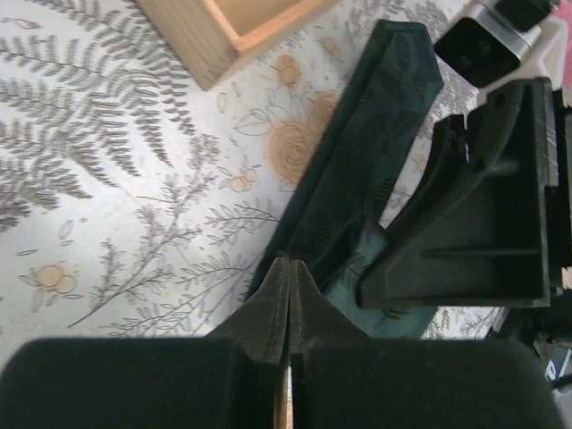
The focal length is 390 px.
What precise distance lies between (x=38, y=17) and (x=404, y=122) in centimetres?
24.1

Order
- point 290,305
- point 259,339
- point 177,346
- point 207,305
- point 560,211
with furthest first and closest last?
point 207,305
point 560,211
point 290,305
point 259,339
point 177,346

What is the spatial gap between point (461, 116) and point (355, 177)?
77 millimetres

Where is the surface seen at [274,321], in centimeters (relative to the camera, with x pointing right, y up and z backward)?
(-0.2, -2.4, -8.7)

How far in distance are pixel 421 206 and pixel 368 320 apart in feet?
0.239

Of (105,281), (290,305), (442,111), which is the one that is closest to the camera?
(290,305)

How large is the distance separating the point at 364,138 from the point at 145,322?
7.19 inches

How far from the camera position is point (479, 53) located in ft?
0.676

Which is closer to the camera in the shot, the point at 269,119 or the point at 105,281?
the point at 105,281

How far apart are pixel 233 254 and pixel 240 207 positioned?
2.8 centimetres

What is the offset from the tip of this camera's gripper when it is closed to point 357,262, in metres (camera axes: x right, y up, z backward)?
(0.030, -0.001, -0.025)

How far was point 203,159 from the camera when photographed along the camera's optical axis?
220 millimetres

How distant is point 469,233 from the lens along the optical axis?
0.571 feet

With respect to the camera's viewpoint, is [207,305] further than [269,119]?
No

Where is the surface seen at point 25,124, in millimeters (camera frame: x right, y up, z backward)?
(-119, 41, -179)

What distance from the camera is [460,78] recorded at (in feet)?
1.161

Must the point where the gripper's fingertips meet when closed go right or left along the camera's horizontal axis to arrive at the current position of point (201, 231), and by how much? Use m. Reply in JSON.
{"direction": "left", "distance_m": 0.049}

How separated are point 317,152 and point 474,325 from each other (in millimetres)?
212

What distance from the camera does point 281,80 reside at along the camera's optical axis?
25.2 centimetres

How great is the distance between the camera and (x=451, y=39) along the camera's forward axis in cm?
21.1

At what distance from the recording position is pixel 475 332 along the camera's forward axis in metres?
0.329

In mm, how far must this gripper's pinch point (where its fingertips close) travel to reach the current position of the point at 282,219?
94

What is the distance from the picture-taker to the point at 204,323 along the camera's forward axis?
0.211 metres

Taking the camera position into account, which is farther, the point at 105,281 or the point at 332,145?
the point at 332,145

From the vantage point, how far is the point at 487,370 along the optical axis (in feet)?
0.103

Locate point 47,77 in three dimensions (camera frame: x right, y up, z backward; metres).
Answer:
(-0.113, 0.065, -0.185)

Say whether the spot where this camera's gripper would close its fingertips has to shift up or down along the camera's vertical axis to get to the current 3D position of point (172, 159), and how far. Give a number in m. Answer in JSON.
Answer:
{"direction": "up", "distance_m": 0.050}
